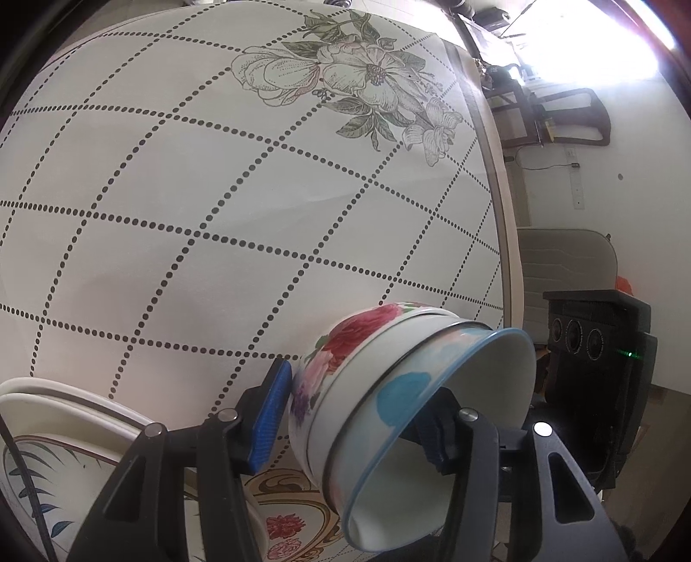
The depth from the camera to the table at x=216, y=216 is 11.4 cm.
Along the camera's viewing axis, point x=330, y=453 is 8.2 cm out.
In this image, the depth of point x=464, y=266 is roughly 21.9 cm.
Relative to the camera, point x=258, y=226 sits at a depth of 12.6 cm.
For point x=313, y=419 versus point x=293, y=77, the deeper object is point x=293, y=77.
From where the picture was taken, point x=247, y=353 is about 13.3 cm away.
